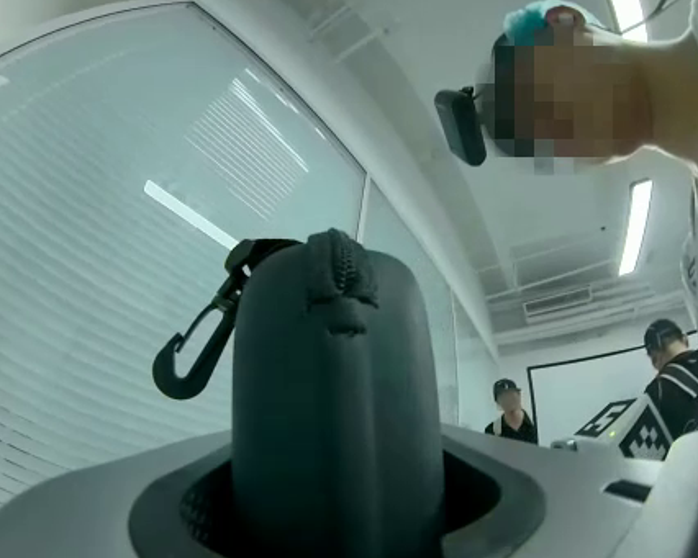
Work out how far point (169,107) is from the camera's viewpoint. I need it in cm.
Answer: 44.4 cm
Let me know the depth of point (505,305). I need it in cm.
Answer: 333.9 cm
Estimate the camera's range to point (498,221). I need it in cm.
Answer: 238.5 cm
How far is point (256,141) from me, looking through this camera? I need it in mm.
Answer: 645 mm
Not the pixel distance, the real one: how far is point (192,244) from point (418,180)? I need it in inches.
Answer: 74.4 in
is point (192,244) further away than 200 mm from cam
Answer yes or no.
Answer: yes
